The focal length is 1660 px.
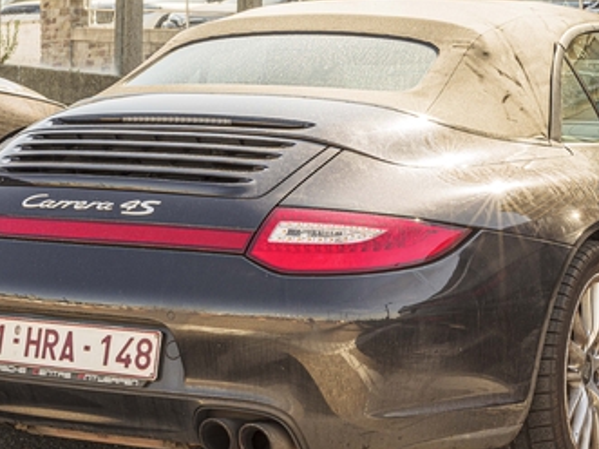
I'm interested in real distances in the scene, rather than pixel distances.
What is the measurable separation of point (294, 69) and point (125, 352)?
45.9 inches

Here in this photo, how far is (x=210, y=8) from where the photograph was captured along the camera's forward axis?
45.6 ft

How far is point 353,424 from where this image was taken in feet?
12.8

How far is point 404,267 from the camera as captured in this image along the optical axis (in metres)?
3.90

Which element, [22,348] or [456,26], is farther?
[456,26]

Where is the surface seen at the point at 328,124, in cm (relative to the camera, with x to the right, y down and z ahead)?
(7, -26, 426)

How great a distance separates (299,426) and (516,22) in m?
1.70

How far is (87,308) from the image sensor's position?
13.1 feet

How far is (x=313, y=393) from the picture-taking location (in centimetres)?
388

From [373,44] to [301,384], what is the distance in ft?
4.47

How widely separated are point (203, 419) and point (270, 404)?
0.58 ft

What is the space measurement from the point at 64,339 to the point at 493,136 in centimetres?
129

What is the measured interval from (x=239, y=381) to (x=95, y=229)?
21.0 inches

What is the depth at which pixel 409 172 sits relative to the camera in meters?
4.11

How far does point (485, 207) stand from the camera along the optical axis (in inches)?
162

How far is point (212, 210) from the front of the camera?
3989mm

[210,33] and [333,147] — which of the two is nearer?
[333,147]

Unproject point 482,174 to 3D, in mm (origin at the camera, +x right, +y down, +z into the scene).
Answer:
(468, -127, 4229)

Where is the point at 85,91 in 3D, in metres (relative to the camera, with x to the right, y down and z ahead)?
(-1.60, -0.99, 12.44)

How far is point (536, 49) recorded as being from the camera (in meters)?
4.94
